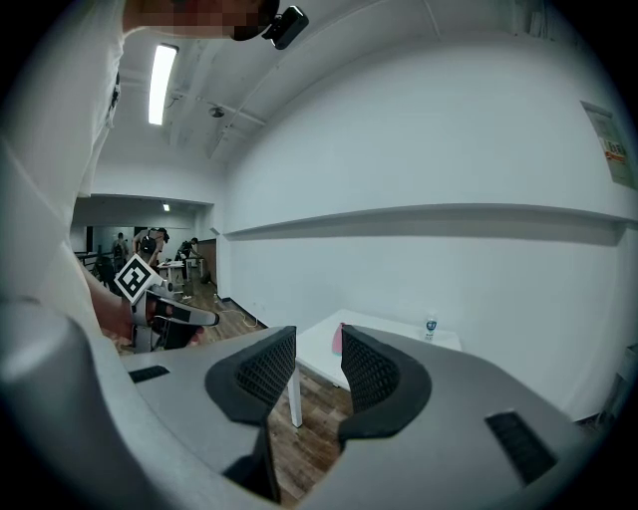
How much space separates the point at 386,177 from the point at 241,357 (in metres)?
1.029

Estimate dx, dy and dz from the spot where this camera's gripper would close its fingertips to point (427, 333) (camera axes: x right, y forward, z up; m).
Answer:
(0.565, 0.493, -0.355)

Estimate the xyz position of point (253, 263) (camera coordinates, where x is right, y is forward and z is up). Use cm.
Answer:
(-98.0, 228.8, -18.6)

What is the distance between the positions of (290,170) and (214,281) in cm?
446.4

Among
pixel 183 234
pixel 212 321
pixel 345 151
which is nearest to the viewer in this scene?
pixel 212 321

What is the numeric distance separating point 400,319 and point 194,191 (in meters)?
3.971

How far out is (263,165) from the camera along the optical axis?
1.821 metres

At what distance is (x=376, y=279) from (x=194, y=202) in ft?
12.195

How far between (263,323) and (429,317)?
2185 millimetres

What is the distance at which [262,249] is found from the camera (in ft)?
6.874

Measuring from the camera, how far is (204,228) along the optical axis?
442.0cm

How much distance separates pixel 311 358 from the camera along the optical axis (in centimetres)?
58.6

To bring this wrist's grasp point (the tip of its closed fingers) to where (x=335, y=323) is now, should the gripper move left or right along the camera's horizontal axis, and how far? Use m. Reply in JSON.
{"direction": "right", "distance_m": 0.135}

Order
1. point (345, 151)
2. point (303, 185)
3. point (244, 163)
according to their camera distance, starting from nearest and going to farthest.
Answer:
point (345, 151), point (303, 185), point (244, 163)

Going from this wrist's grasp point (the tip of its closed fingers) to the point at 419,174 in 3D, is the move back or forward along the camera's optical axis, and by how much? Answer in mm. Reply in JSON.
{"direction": "forward", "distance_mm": 587}

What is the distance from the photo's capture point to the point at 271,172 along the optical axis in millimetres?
1672

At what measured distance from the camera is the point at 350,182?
3.248 ft

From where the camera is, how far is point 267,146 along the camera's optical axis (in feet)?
5.827

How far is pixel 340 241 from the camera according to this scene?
1228 mm

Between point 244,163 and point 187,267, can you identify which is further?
point 187,267

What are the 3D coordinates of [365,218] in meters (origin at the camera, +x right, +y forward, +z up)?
(0.371, 1.082, 0.248)

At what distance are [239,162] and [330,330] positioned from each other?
3.144 meters

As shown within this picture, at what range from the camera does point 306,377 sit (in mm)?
1220

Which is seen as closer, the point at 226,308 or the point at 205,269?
the point at 226,308

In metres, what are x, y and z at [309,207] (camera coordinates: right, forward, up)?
(-0.052, 1.246, 0.374)

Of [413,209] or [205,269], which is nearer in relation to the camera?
[413,209]

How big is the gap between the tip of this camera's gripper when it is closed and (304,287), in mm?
1446
